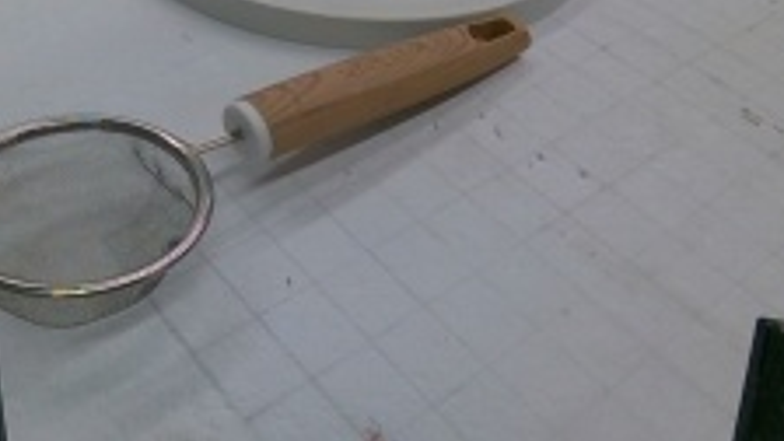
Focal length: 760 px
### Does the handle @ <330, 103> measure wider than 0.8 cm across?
yes

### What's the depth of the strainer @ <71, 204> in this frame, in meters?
Its depth is about 0.22 m.

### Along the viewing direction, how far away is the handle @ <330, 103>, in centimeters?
Looks like 22 cm.

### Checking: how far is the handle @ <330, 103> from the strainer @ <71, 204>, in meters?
That's roughly 0.08 m.

